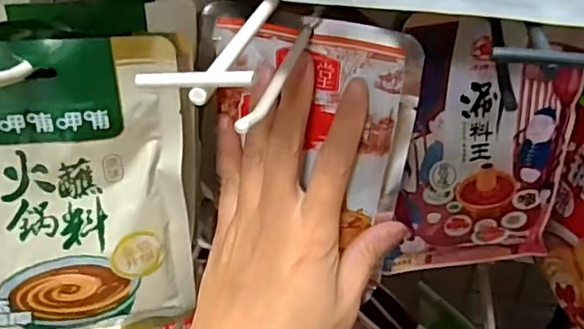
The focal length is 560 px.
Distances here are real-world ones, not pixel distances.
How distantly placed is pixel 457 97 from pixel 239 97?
13.1 centimetres

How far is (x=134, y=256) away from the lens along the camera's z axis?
0.31 m

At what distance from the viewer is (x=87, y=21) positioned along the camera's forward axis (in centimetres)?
27.6

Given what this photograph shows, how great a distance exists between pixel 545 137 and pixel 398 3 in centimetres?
17.8

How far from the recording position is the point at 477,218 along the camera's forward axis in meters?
0.36

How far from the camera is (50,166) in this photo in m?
0.28

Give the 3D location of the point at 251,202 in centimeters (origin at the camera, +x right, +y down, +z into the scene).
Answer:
(-2.1, 2.0, 30.7)

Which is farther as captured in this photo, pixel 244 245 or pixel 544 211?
pixel 544 211

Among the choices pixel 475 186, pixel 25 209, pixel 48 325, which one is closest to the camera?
pixel 25 209

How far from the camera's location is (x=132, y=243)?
0.30 meters

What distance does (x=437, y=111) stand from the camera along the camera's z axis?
1.104ft

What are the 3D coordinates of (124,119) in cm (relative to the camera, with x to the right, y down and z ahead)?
(-8.0, -2.2, 27.1)

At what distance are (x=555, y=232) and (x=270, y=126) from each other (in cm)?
20.9

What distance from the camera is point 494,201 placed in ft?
1.17

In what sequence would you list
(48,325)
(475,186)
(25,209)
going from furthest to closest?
(475,186)
(48,325)
(25,209)

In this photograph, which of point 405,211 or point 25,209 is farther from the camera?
point 405,211

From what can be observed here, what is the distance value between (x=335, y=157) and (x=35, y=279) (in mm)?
166

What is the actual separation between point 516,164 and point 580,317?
4.11 inches

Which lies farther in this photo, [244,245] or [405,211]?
[405,211]

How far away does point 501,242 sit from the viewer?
37.2cm

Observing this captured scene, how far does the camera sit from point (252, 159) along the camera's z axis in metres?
0.32

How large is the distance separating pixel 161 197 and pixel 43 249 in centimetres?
6.3

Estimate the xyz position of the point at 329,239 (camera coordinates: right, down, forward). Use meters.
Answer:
(0.020, 0.038, 0.293)
